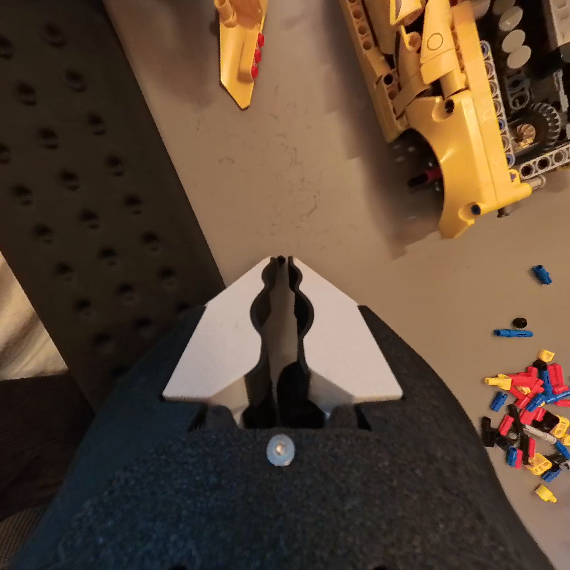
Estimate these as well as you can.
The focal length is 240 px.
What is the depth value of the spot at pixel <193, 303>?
5.7 inches
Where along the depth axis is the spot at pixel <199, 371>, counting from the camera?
2.8 inches
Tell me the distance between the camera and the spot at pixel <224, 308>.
3.7 inches
